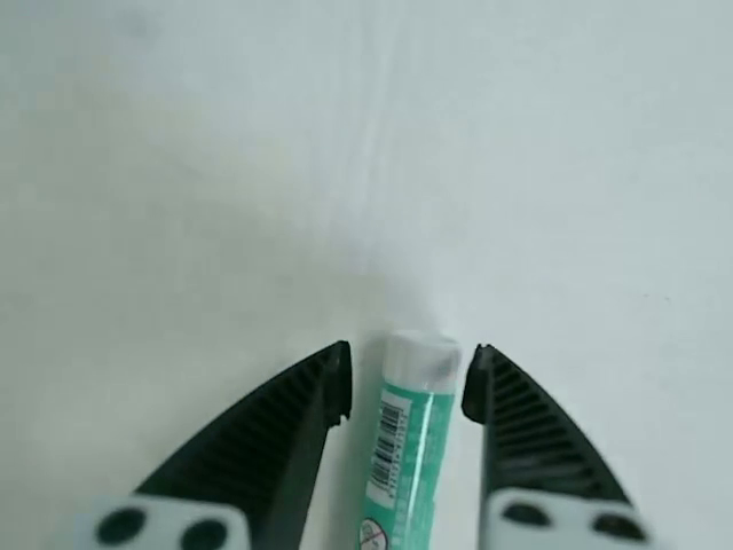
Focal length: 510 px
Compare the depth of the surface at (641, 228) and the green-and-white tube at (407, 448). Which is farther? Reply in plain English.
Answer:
Of the surface at (641, 228) and the green-and-white tube at (407, 448), the one with the larger depth is the surface at (641, 228).
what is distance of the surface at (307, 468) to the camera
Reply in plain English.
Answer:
The distance between the lens and the surface at (307, 468) is 4.2in.
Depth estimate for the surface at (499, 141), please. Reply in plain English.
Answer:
The camera is separated from the surface at (499, 141) by 6.5in.
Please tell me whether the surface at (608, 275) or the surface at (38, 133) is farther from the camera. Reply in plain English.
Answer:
Between the surface at (38, 133) and the surface at (608, 275), the one that lies farther from the camera is the surface at (608, 275).
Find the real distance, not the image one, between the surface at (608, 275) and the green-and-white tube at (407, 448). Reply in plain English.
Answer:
The vector from the surface at (608, 275) to the green-and-white tube at (407, 448) has a length of 3.5in.
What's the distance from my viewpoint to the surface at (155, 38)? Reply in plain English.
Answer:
Looking through the camera, the surface at (155, 38) is about 5.9in away.
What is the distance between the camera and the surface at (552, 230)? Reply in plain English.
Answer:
The z-distance from the camera to the surface at (552, 230) is 6.6in.
